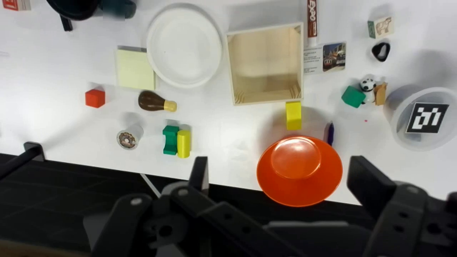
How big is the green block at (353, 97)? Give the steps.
Real size: about 3.8 cm
Edge pixels: (344, 91), (361, 102)
Apparent size = sqrt((361 - 344)^2 + (102 - 91)^2) = 20 px
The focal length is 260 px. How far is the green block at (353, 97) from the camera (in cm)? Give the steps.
Distance from the camera = focal length * real size / apparent size = 260 * 3.8 / 20 = 49.4 cm
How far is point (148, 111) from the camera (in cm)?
61.3
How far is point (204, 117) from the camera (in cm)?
59.9
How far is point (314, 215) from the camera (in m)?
1.686
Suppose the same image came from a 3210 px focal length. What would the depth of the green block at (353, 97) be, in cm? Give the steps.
Distance from the camera = focal length * real size / apparent size = 3210 * 3.8 / 20 = 609.9 cm
